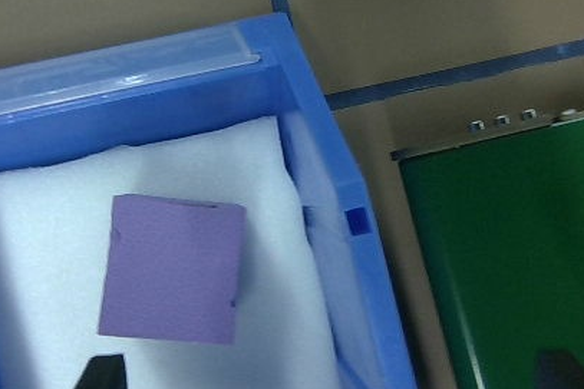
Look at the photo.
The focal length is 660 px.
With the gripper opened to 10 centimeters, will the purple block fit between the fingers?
yes
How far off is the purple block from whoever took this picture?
29.1 centimeters
